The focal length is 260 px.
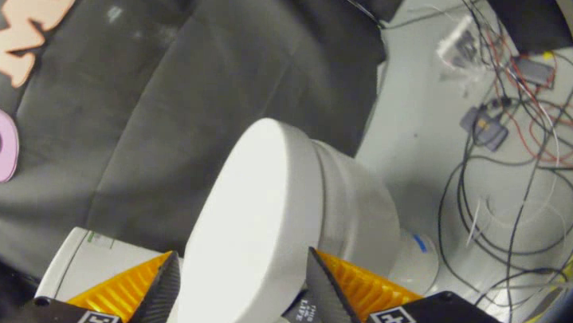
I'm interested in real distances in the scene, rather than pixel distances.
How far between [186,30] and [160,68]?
0.161 meters

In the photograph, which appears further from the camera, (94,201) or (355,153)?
(355,153)

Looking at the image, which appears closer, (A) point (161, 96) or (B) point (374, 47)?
(A) point (161, 96)

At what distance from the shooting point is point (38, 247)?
497mm

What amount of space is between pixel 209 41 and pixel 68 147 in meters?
0.553

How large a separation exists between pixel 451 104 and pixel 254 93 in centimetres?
55.2

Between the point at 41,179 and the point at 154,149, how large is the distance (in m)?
0.389

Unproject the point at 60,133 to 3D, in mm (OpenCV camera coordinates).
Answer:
(-631, -89, 528)

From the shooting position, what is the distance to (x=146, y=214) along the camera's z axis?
650 mm

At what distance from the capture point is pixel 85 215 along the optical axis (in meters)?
0.580

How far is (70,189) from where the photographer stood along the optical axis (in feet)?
1.831

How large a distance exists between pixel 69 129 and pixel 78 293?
51.5cm

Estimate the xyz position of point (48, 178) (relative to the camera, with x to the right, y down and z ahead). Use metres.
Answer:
(-0.685, 0.063, 0.524)

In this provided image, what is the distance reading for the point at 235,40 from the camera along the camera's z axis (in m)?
0.701

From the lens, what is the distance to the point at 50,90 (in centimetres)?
48.8

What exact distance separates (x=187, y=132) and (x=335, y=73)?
505mm

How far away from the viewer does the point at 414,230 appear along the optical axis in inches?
20.94

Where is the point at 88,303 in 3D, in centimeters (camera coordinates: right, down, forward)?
(-7.5, 6.7, 6.6)

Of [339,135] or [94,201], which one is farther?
[339,135]

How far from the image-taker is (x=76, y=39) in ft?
1.599

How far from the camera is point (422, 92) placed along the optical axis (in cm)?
67.1
